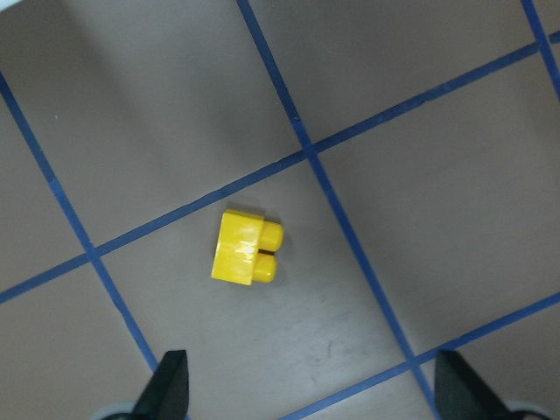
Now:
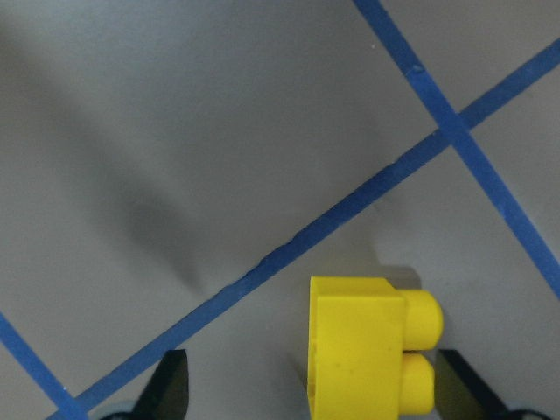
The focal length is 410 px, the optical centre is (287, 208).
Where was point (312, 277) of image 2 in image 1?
[228, 209]
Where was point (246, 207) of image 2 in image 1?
[201, 167]
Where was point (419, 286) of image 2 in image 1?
[279, 222]
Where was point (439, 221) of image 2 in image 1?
[295, 195]
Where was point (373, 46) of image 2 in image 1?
[277, 103]
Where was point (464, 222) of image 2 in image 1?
[307, 198]
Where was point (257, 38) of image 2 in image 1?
[224, 87]
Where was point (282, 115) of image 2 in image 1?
[228, 126]
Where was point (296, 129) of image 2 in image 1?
[234, 134]
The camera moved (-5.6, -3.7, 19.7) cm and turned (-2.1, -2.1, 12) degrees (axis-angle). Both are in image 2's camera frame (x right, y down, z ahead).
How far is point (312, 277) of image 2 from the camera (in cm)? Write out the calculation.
Same point in image 1: (228, 209)
Lens distortion: small
With the camera's turn undone = (228, 209) rotated by (2.1, 2.1, -12) degrees = (243, 205)
Shift in y = 205 - 277 = -72 px
Pixels from centre = 205 - 208 = -3 px
Depth = (focal length * move down - pixels from centre * move ahead) / shift = (410 * (-3.7) - (-3) * 19.7) / (-72) = (-1517 - (-59.1)) / (-72) = -1457.9 / (-72) = 20.2 cm
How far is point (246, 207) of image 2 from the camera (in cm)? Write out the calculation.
Same point in image 1: (201, 167)
Lens distortion: small
With the camera's turn undone = (201, 167) rotated by (2.1, 2.1, -12) degrees = (208, 169)
Shift in x = 208 - 246 = -38 px
Pixels from centre = 208 - 287 = -79 px
Depth = (focal length * move right - pixels from centre * move ahead) / shift = (410 * (-5.6) - (-79) * 19.7) / (-38) = (-2296 - (-1556.3)) / (-38) = -739.7 / (-38) = 19.5 cm
